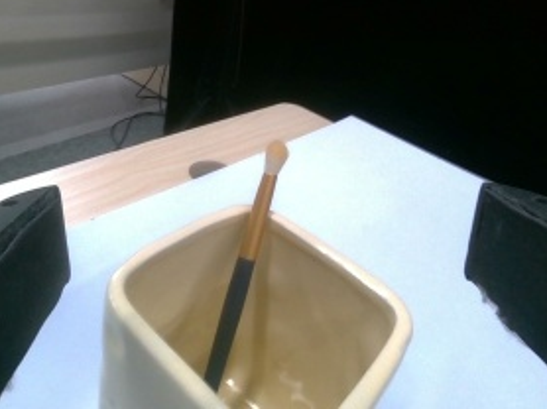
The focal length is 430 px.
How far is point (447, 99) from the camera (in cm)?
101.9
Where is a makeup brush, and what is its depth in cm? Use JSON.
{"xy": [274, 152], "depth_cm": 16.7}
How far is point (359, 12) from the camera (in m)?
1.10
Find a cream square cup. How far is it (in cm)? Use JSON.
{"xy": [323, 333], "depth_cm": 17.3}
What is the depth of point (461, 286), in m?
0.32
